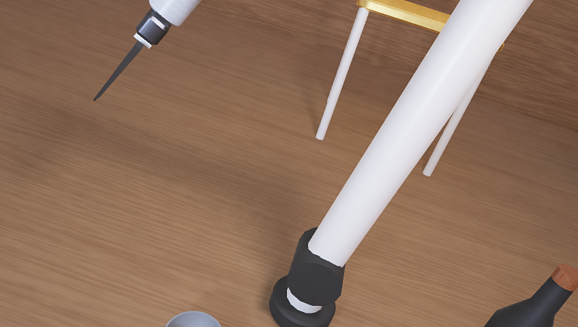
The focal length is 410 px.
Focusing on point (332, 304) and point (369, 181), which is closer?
point (369, 181)

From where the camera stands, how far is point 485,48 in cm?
44.8

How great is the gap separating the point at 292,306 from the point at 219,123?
72.1 centimetres

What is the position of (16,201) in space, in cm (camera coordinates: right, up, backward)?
(-51.1, -7.1, -76.0)

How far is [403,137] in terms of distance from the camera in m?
0.510

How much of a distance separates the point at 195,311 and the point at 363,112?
127.7 cm

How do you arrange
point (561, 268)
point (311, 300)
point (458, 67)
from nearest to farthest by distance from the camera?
point (458, 67)
point (561, 268)
point (311, 300)

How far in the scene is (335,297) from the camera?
63.0cm

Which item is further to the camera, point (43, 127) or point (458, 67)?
point (43, 127)

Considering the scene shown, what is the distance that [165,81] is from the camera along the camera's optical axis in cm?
142.8

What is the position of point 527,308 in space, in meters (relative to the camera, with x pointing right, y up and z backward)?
(0.313, -0.191, -0.532)

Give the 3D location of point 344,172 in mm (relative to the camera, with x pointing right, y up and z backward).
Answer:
(166, -28, -1214)

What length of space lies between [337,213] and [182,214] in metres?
0.397

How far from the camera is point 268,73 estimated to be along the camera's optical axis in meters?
1.814

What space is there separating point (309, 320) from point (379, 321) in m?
0.165

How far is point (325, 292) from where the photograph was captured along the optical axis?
63.0cm

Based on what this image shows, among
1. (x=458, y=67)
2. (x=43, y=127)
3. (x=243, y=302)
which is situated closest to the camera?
(x=458, y=67)

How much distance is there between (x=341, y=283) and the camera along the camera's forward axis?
615 mm

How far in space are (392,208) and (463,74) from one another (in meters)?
0.693

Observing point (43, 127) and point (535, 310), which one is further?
point (43, 127)

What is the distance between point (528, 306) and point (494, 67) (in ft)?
7.277

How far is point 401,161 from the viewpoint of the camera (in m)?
0.524

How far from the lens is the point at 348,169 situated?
1241 millimetres
